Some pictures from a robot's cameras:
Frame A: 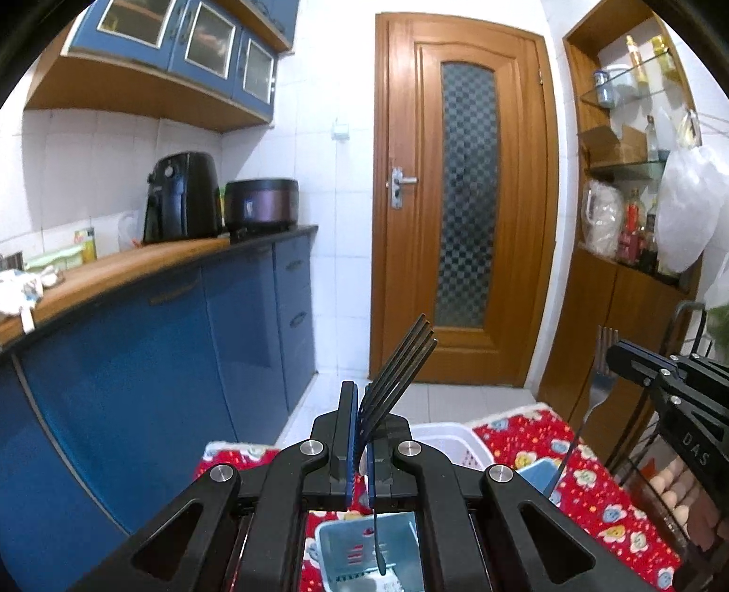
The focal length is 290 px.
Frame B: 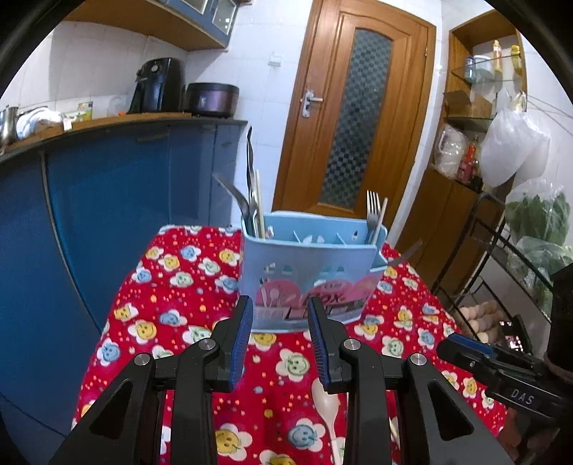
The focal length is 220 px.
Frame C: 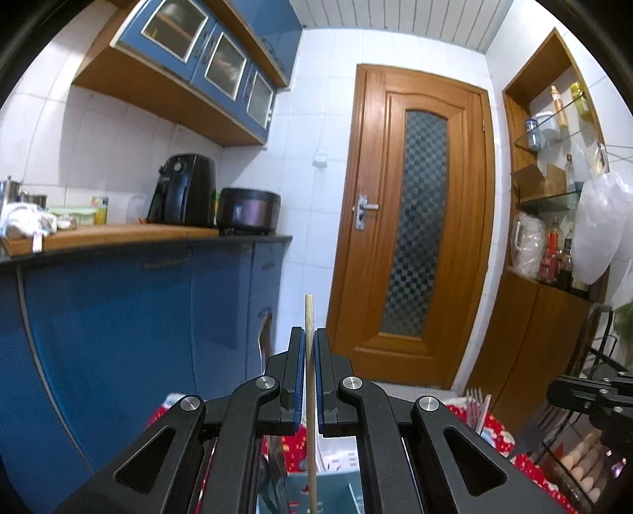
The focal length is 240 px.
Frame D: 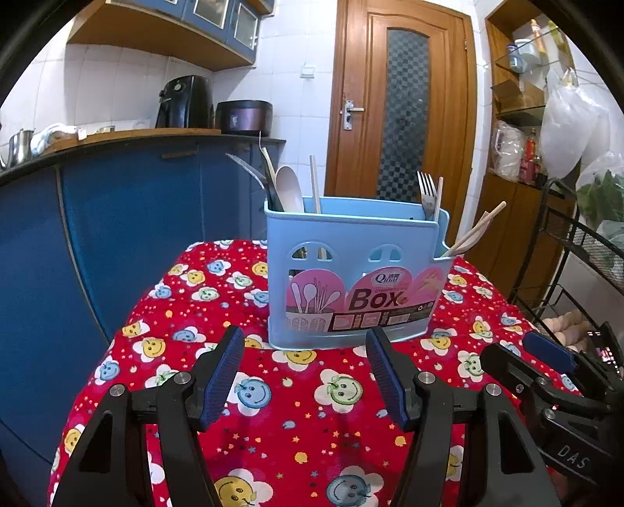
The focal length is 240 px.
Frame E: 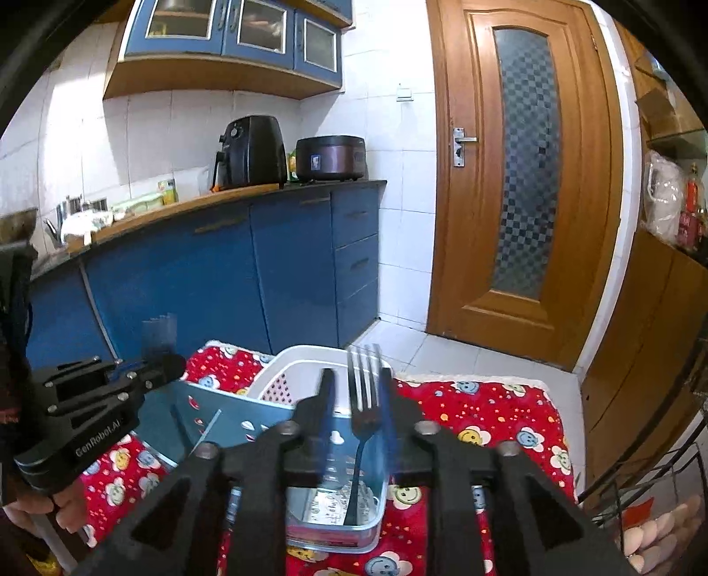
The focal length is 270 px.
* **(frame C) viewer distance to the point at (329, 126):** 1.206m
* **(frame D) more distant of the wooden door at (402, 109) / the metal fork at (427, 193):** The wooden door
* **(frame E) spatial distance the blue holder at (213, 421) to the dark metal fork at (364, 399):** 0.118m
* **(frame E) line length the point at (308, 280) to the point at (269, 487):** 0.933m
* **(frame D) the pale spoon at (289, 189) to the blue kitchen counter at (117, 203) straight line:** 0.443m
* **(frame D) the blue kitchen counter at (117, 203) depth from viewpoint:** 0.390m
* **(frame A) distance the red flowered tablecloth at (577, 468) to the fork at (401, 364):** 0.416m
